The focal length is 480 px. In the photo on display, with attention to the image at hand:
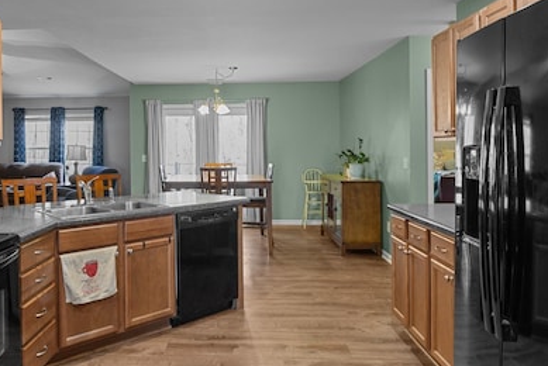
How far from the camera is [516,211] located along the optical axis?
1.46 m

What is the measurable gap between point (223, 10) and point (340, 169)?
473 cm

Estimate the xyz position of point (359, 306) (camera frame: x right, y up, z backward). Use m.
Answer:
(0.67, -0.98, -4.04)

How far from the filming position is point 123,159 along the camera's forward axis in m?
10.0

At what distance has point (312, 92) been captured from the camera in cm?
824

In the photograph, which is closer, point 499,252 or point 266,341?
point 499,252

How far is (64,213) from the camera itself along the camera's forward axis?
2964 millimetres

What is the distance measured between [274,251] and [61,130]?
616cm

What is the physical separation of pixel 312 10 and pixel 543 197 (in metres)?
3.12

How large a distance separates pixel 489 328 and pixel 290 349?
1707mm

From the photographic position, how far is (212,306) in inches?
143

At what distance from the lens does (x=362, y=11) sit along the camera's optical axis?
4.21 metres

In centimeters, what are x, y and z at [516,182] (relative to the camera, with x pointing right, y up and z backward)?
(67, 1, -146)

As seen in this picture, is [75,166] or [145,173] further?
[75,166]

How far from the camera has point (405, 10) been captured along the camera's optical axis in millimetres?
4185

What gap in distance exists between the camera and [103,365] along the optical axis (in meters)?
2.76

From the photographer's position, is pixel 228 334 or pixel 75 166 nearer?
pixel 228 334

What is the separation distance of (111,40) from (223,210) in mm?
2466

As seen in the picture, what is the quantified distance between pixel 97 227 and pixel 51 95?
8.01 m

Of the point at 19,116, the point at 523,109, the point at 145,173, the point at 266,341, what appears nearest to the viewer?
the point at 523,109

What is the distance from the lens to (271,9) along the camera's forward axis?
402 centimetres

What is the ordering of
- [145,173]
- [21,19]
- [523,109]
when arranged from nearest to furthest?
[523,109] < [21,19] < [145,173]

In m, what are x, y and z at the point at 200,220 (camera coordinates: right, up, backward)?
(-0.54, -0.27, -3.49)
